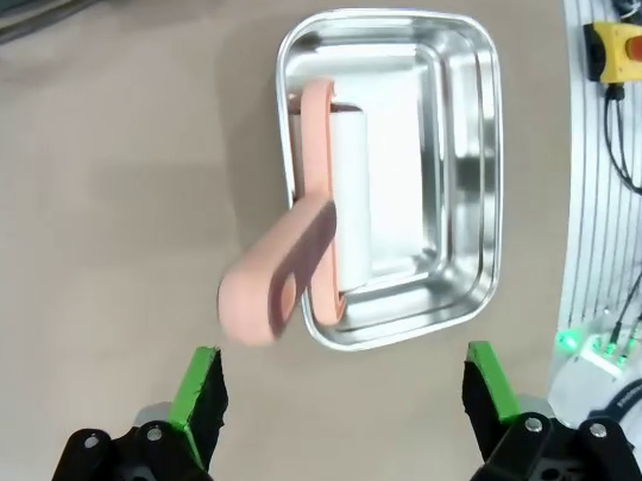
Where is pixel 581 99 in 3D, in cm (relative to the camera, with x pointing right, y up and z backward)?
(34.2, 18.6, -47.5)

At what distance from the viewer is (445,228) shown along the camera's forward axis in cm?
29.7

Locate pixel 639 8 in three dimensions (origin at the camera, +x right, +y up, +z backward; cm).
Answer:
(45.0, 33.1, -42.9)

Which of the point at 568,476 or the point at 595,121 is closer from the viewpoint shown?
the point at 568,476

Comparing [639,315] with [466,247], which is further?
[639,315]

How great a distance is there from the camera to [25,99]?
0.211 m

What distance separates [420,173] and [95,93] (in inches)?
8.49

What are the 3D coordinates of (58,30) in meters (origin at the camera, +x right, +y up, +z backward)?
(-0.160, 0.126, -0.205)

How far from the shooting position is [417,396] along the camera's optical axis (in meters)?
0.345

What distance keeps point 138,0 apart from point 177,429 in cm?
23.2

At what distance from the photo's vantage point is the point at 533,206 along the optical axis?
319 millimetres

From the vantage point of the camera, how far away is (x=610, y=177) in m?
0.521

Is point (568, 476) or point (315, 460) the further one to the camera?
point (315, 460)

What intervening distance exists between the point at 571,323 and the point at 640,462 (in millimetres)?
244

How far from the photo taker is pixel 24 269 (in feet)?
0.784

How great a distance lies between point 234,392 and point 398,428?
0.491 ft

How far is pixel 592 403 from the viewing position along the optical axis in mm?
517

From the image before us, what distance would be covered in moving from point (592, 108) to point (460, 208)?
368mm

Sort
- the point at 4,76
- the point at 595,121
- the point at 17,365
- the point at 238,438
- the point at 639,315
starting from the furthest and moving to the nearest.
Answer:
the point at 639,315, the point at 595,121, the point at 238,438, the point at 17,365, the point at 4,76

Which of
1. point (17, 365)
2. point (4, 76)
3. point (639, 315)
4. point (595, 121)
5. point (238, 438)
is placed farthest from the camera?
point (639, 315)

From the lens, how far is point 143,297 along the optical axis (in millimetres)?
265

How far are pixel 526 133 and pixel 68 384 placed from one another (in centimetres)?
39.2

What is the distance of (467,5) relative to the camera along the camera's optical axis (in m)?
0.259
